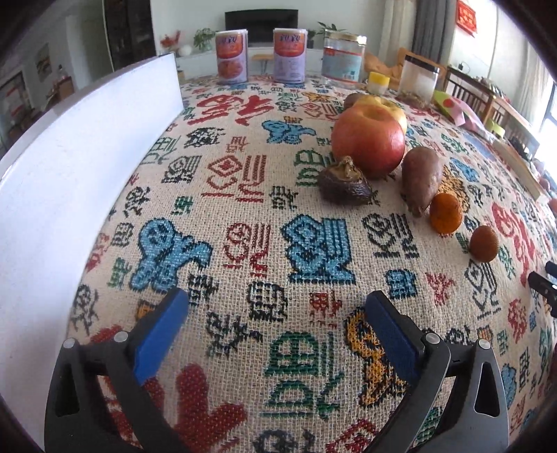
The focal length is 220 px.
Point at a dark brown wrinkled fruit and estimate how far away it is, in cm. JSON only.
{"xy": [343, 184], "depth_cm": 13.6}
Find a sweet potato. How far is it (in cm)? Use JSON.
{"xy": [422, 166], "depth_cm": 13.8}
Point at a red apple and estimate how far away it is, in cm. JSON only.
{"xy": [366, 132], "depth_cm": 14.0}
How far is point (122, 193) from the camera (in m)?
0.16
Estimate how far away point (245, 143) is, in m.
0.21
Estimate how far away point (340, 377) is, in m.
0.09
